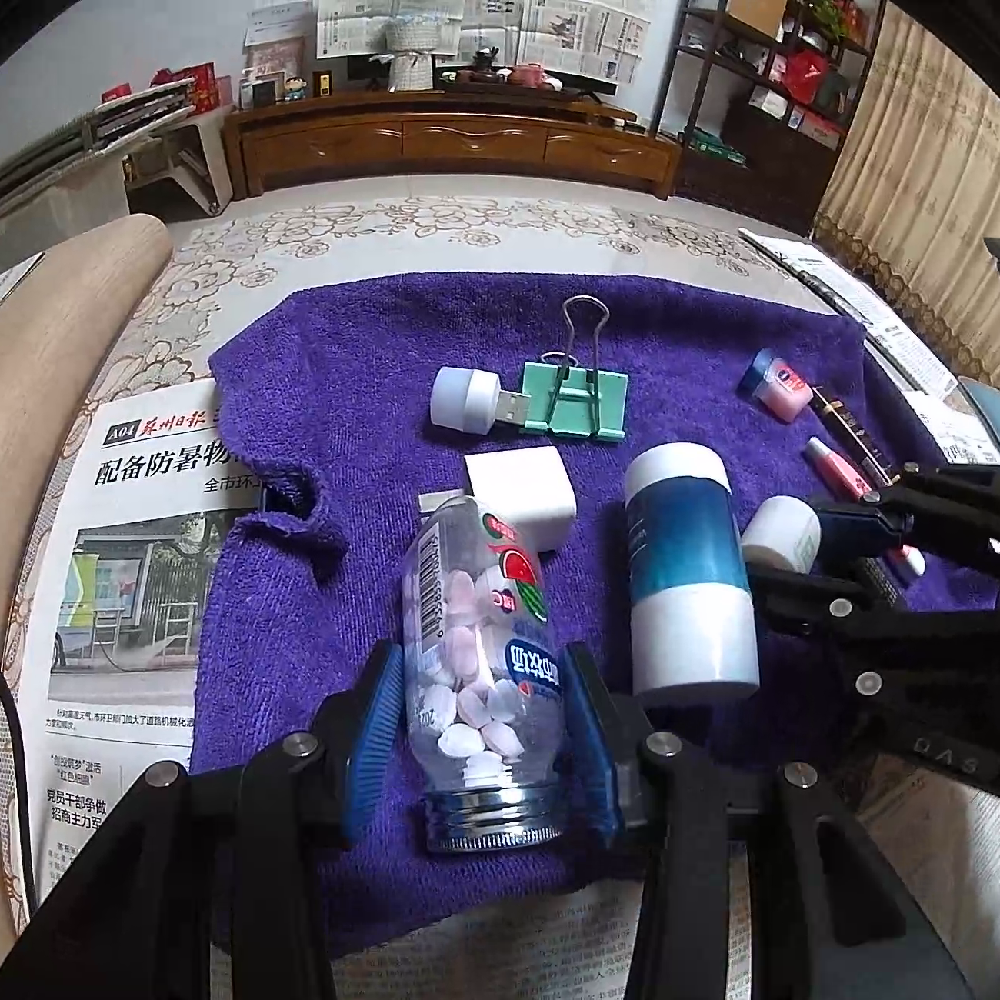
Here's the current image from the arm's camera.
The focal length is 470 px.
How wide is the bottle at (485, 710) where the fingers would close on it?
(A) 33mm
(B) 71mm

A

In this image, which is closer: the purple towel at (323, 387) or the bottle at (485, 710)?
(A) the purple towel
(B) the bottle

B

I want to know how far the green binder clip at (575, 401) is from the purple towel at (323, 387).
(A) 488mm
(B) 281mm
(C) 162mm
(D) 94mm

D

